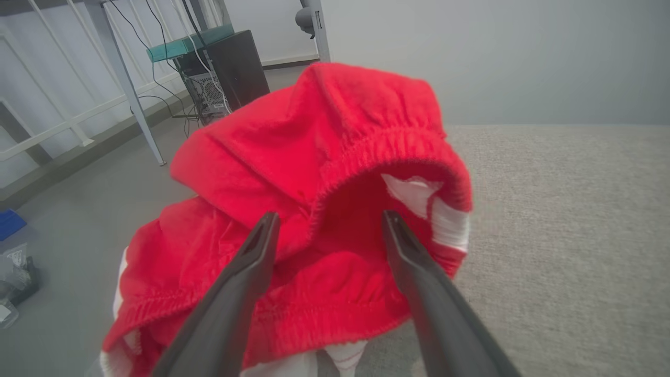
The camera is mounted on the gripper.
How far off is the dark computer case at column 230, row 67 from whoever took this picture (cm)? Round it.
106 centimetres
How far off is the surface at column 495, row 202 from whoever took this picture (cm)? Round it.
20 centimetres
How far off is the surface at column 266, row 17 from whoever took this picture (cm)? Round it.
211 centimetres
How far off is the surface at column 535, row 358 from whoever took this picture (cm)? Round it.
12 centimetres
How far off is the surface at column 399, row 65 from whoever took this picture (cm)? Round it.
55 centimetres
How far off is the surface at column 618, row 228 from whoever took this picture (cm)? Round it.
16 centimetres
